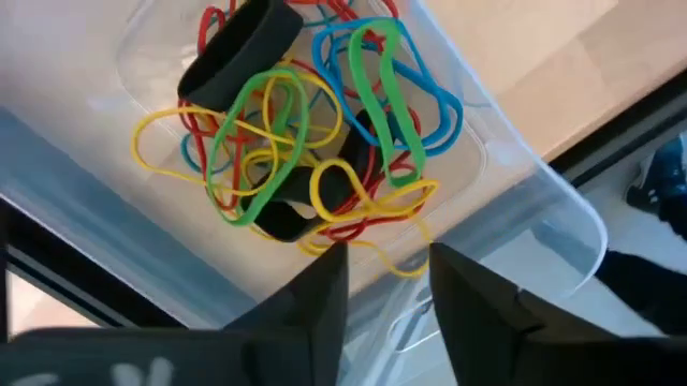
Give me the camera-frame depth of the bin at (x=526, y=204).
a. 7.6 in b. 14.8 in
a

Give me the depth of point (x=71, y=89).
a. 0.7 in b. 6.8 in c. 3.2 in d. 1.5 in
b

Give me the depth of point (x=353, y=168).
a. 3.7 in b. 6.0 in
b

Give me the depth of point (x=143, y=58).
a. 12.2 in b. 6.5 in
b

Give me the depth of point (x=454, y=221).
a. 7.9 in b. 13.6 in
a

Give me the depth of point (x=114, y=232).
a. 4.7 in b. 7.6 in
b

